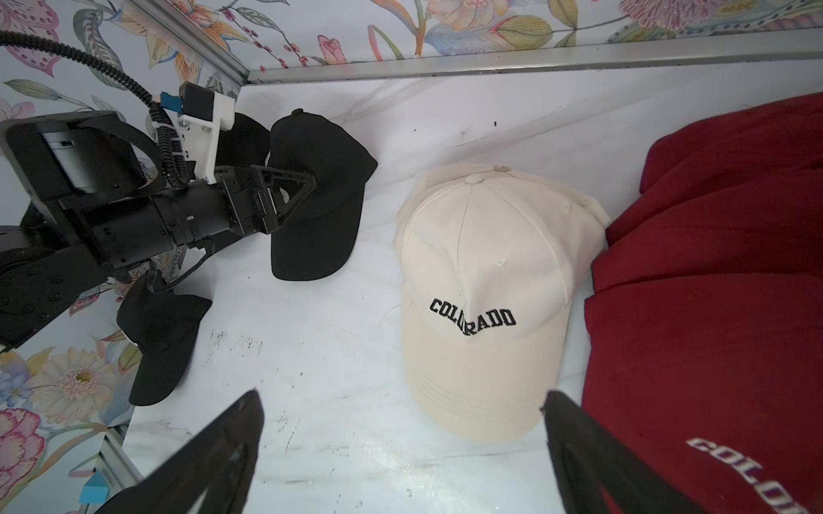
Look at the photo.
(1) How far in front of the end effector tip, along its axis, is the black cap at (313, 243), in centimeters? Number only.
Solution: 29.9
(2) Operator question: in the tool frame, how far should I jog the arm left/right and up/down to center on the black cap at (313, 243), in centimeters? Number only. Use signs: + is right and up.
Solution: -12.7, -8.9
